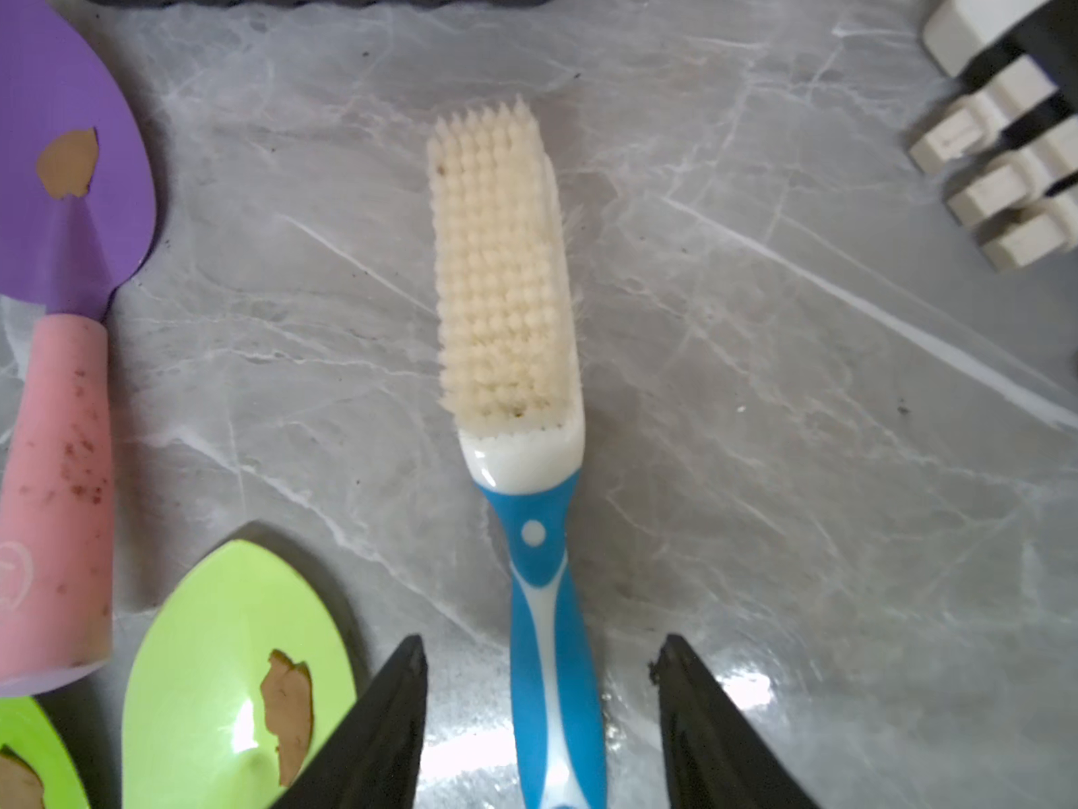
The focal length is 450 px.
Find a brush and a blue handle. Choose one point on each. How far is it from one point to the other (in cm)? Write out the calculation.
Brush: pixel (511, 380), depth: about 11.1 cm
Blue handle: pixel (552, 667), depth: about 12.1 cm
Gap across the image: about 7.2 cm
Depth gap = 12.1 - 11.1 = 1.0 cm
Straight-line distance = sqrt(gap across the image^2 + depth gap^2) = sqrt(7.2^2 + 1.0^2) = 7.3 cm
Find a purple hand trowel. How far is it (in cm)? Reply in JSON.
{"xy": [26, 85], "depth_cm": 15.6}
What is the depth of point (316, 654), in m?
0.133
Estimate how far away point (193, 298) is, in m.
0.155
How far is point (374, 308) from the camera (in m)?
0.147
